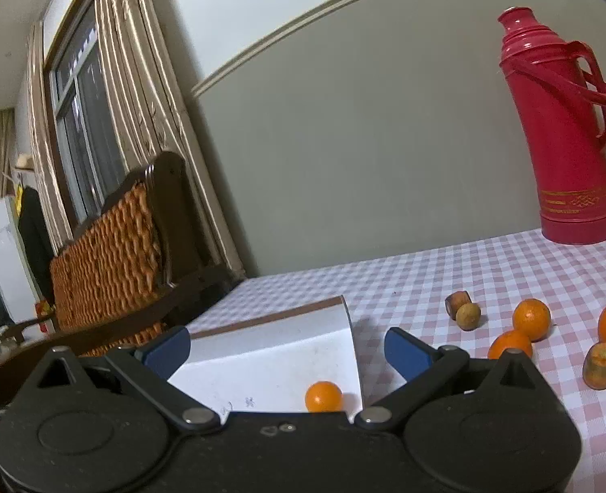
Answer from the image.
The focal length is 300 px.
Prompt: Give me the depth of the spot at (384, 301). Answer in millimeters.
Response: 399 mm.

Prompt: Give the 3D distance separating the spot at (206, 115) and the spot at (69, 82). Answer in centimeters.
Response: 147.5 cm.

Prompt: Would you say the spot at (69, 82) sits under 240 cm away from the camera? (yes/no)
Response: Yes.

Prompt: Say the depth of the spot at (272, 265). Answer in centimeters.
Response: 77.0 cm.

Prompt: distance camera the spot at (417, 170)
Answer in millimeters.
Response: 530 mm.

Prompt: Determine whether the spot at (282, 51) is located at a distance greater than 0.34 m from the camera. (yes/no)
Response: Yes.

